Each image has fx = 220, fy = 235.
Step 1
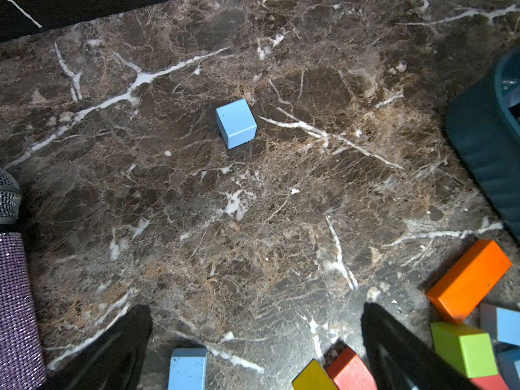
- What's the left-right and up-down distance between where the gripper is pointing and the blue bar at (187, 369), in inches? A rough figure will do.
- Left by 2 inches, down by 4 inches
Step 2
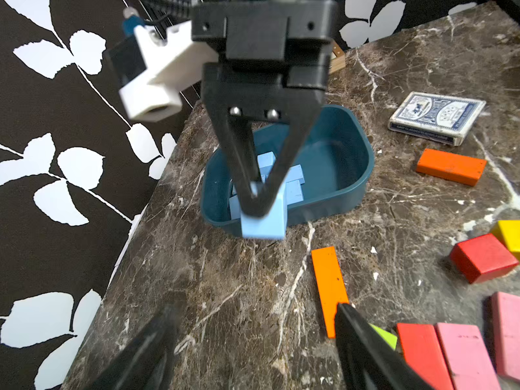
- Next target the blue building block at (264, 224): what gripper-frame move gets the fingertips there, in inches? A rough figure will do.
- Right by 0 inches, up by 0 inches, forward by 2 inches
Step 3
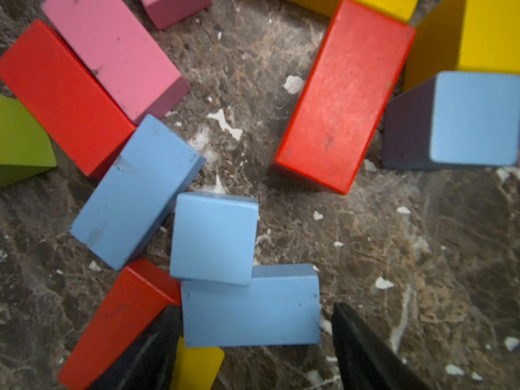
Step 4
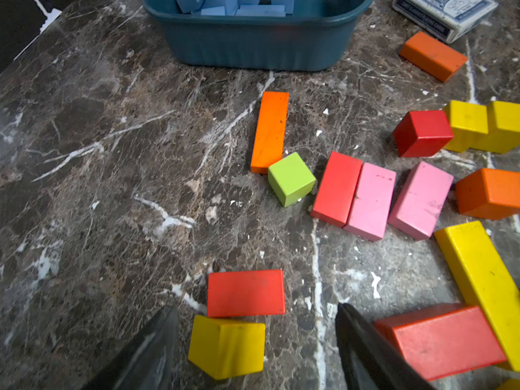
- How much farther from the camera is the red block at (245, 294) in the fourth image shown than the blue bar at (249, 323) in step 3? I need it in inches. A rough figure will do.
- 3 inches
